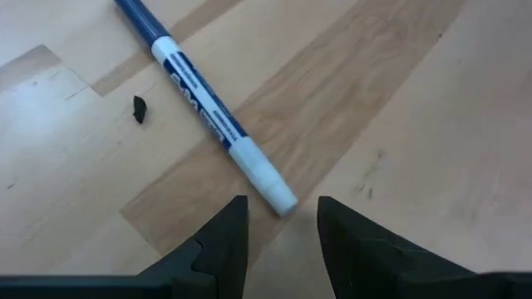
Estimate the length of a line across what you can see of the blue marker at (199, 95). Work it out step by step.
Real size ≈ 1.0 cm
Endpoints: (191, 103), (211, 87)
Apparent size = √((211 − 191)² + (103 − 87)²) = 26 px
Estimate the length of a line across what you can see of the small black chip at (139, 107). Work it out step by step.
Real size ≈ 1.2 cm
Endpoints: (139, 96), (139, 124)
Apparent size = 124 − 96 = 28 px
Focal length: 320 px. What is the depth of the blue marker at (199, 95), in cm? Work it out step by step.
Distance = focal length × real size ÷ apparent size = 320 × 1.0 ÷ 26 = 12.3 cm
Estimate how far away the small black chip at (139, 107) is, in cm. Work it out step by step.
Distance = focal length × real size ÷ apparent size = 320 × 1.2 ÷ 28 = 13.7 cm
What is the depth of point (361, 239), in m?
0.07
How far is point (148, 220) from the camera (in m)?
0.11
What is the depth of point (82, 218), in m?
0.11
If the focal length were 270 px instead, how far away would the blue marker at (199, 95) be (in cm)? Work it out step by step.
Distance = focal length × real size ÷ apparent size = 270 × 1.0 ÷ 26 = 10.4 cm
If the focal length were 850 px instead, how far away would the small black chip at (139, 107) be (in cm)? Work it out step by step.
Distance = focal length × real size ÷ apparent size = 850 × 1.2 ÷ 28 = 36.4 cm
